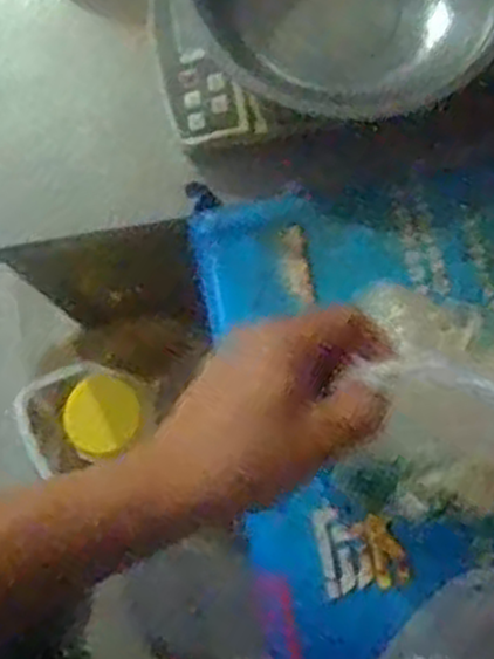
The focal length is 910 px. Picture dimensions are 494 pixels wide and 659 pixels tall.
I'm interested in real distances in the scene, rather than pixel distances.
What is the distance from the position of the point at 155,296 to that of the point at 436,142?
0.25m

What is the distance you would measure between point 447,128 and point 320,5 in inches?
5.23

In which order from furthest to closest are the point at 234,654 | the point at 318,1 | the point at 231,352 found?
1. the point at 318,1
2. the point at 234,654
3. the point at 231,352

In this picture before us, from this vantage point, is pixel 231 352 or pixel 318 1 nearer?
pixel 231 352

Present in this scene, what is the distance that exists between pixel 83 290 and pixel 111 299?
0.074 feet

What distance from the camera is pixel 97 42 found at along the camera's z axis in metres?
0.70

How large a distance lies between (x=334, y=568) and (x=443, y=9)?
394 mm

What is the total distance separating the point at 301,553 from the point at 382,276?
0.18m

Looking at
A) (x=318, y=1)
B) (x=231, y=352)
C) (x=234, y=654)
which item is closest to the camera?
(x=231, y=352)

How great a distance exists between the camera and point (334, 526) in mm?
589

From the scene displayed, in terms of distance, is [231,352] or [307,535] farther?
[307,535]

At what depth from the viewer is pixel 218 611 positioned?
58.5 centimetres

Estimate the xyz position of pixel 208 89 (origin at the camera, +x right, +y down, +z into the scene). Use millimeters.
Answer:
(-29, -178, 661)

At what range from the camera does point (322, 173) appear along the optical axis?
0.66m

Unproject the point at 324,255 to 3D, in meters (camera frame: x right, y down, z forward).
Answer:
(0.052, -0.050, 0.607)

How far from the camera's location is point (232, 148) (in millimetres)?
677

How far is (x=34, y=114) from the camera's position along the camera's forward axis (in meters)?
0.70

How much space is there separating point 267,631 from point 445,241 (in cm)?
27.2

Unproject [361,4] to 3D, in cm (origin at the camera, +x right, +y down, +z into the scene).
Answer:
(8.4, -24.1, 64.6)

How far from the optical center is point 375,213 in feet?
2.03

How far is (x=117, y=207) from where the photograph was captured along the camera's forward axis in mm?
745

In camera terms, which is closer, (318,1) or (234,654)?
(234,654)

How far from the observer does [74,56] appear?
27.52 inches
